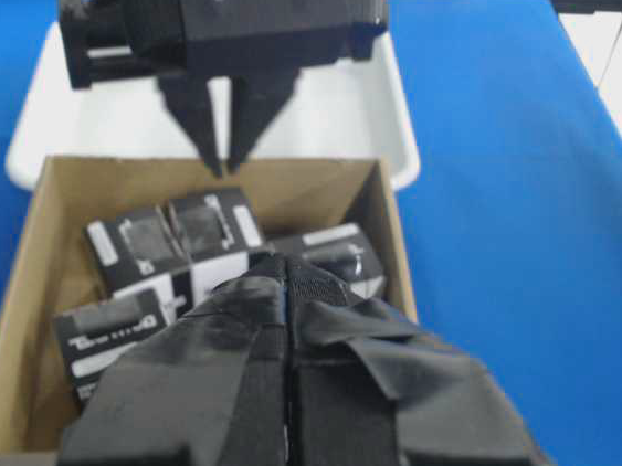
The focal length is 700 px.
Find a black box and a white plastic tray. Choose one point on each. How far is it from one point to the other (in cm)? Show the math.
Black box: at (95, 334), depth ≈ 35.2 cm
White plastic tray: at (348, 110), depth ≈ 55.7 cm
Gap across the image ≈ 20.7 cm
Depth gap = 55.7 - 35.2 = 20.5 cm
Total distance = √(gap across the image² + depth gap²) = √(20.7² + 20.5²) = 29.1 cm
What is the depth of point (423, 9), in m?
0.667
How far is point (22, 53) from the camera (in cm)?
58.4
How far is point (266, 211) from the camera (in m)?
0.449
